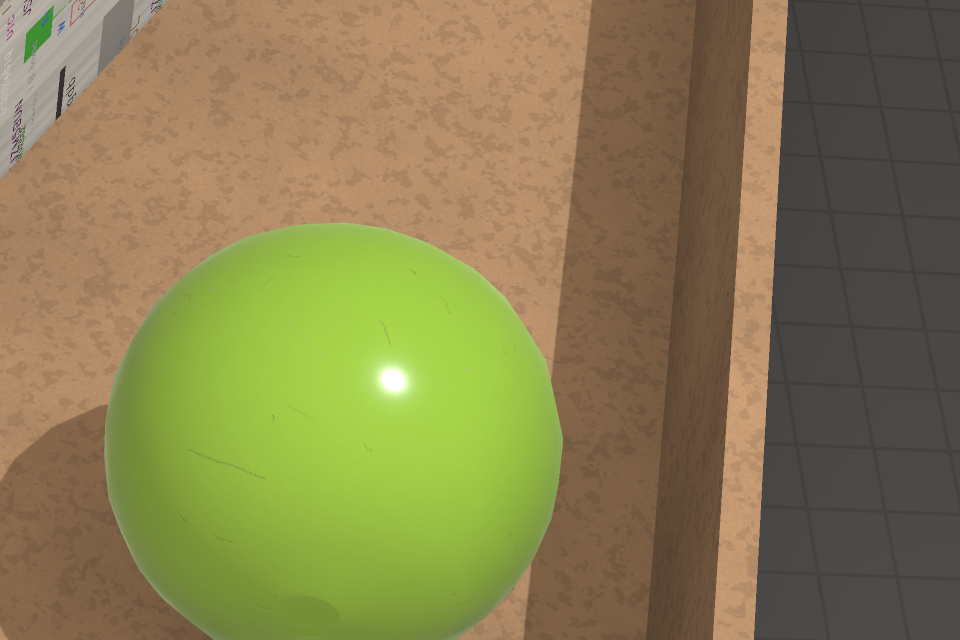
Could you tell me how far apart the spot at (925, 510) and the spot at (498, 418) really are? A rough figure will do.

13 cm

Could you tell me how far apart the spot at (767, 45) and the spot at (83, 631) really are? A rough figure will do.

17 cm

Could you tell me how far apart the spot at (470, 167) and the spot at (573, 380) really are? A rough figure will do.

6 cm

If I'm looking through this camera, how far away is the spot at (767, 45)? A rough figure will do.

66 cm

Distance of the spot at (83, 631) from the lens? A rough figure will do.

63 cm

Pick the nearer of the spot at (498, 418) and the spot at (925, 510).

the spot at (498, 418)

